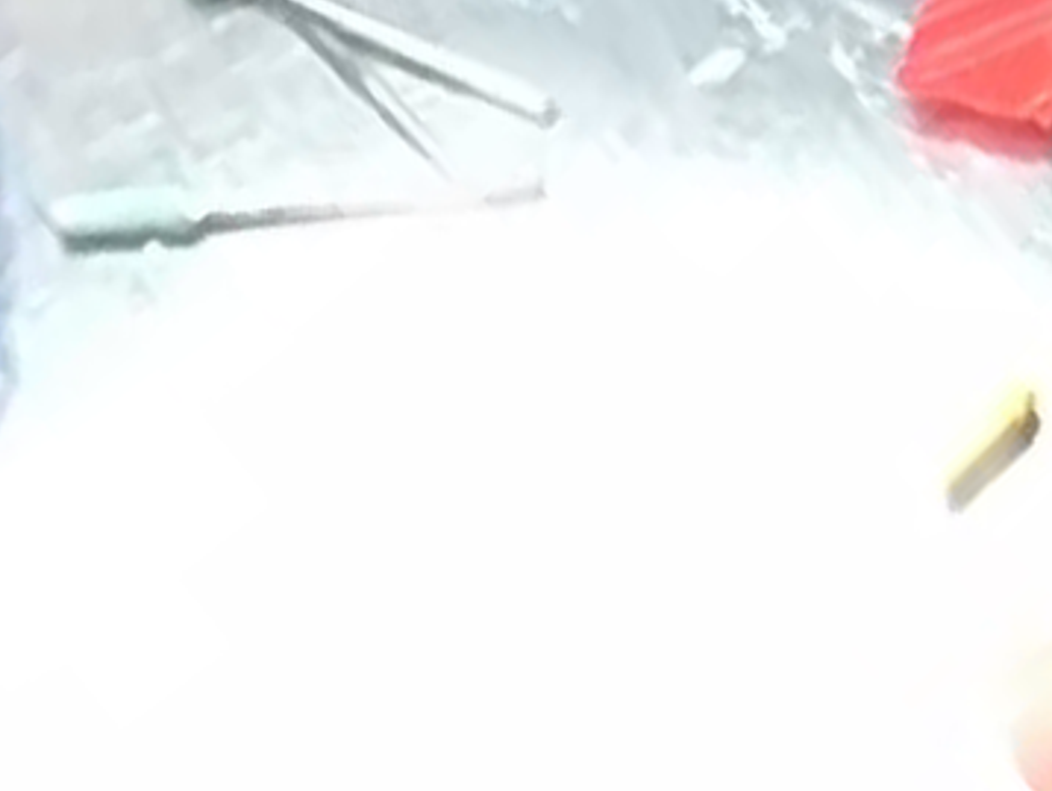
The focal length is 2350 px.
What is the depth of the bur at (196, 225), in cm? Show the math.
Endpoints: (44, 216), (535, 203)
True size ≈ 4.6 cm
Size in the image = √((535 − 44)² + (216 − 203)²) = 491 px
Distance from the camera = focal length × true size ÷ size in the image = 2350 × 4.6 ÷ 491 = 22.0 cm
